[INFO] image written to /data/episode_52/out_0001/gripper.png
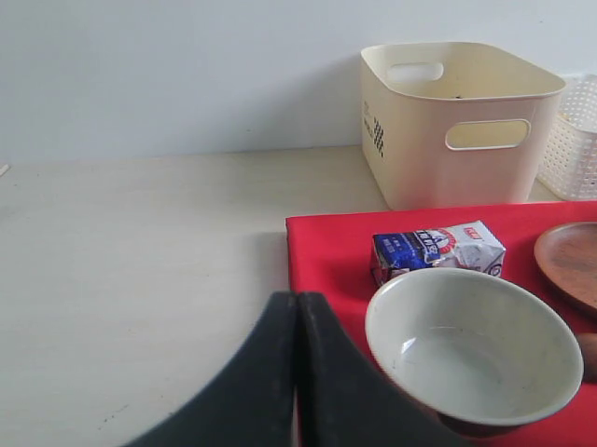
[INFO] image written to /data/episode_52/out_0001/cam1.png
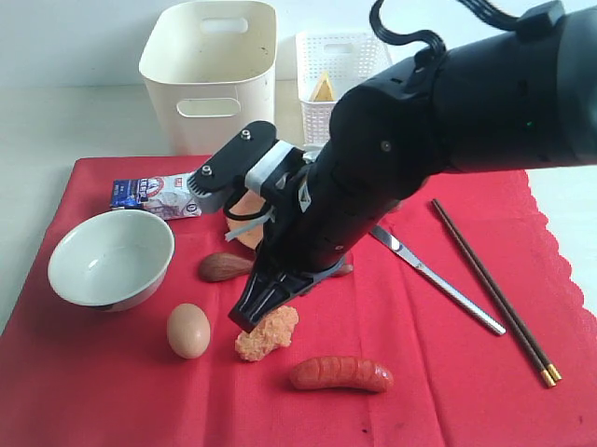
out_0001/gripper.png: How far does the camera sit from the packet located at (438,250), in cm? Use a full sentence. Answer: The z-distance from the camera to the packet located at (438,250) is 35.2 centimeters.
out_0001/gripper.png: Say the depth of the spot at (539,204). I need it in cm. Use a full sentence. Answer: The distance between the lens and the spot at (539,204) is 47.9 centimeters.
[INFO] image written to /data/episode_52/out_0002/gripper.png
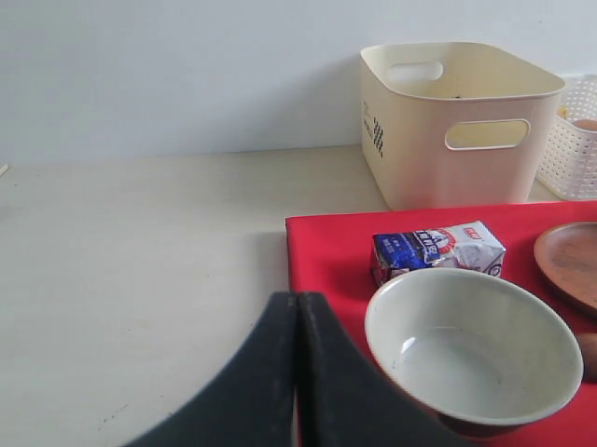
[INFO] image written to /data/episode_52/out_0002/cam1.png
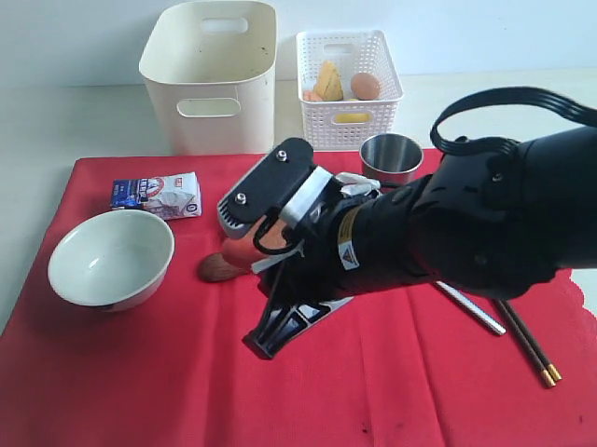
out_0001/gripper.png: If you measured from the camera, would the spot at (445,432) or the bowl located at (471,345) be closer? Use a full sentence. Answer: The nearer to the camera, of the spot at (445,432) and the bowl located at (471,345), is the spot at (445,432).
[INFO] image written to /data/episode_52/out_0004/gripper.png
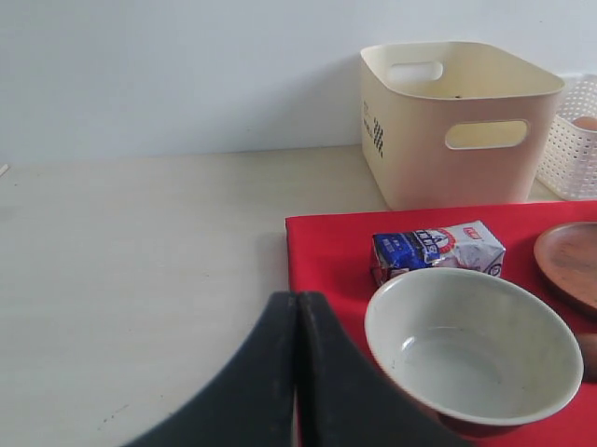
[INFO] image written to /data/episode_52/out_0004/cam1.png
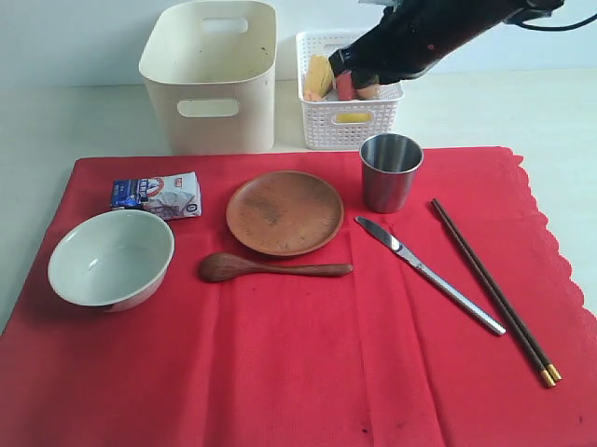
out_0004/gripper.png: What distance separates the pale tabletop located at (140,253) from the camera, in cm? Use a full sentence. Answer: The z-distance from the camera to the pale tabletop located at (140,253) is 46.4 centimeters.
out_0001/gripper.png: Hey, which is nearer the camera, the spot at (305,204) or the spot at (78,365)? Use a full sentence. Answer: Between the spot at (305,204) and the spot at (78,365), the one more in the foreground is the spot at (78,365).
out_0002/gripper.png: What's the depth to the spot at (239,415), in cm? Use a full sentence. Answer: From the lens, the spot at (239,415) is about 6.5 centimeters away.
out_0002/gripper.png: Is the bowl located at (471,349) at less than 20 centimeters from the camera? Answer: No
